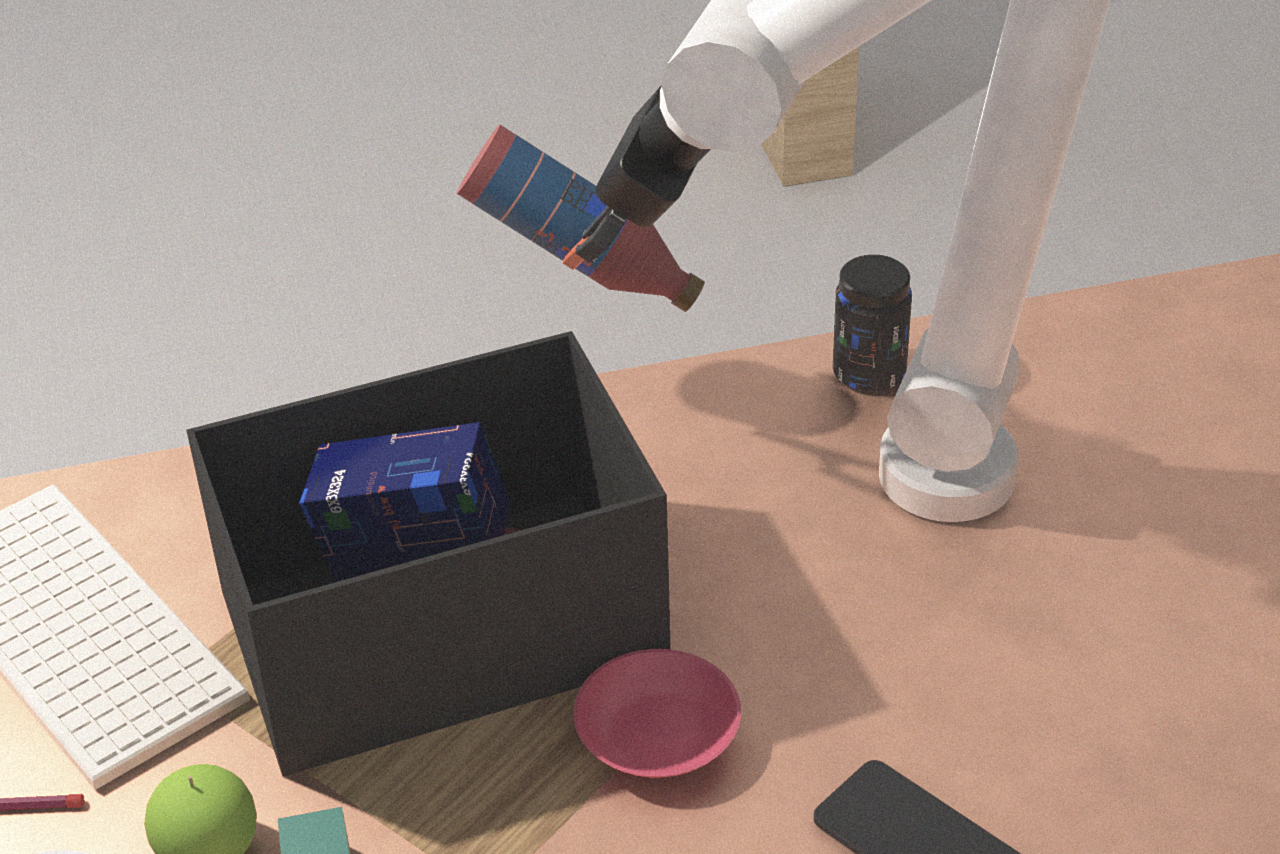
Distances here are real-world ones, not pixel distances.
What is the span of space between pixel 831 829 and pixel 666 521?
24.3 centimetres

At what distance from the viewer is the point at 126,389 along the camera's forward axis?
10.928 ft

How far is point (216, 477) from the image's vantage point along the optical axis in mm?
1594

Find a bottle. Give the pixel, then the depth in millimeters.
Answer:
(565,216), 1686 millimeters

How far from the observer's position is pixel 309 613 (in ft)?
4.727

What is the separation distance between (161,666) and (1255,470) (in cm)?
88.8

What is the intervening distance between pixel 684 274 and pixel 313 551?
37.1 centimetres

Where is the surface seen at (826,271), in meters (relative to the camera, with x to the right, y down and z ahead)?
(0.307, -0.256, 3.513)

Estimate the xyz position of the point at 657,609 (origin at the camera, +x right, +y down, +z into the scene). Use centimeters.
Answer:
(1.3, 13.4, 156.6)

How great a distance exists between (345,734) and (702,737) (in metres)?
0.257

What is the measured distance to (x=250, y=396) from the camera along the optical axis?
10.860 ft

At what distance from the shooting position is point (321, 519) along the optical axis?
154.9cm

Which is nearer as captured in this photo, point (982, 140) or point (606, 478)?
point (982, 140)

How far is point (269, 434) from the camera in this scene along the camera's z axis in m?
1.587

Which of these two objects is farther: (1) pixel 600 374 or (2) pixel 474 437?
(1) pixel 600 374

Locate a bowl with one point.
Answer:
(657, 712)

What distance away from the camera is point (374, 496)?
1.530 metres

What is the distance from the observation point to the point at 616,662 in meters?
1.574
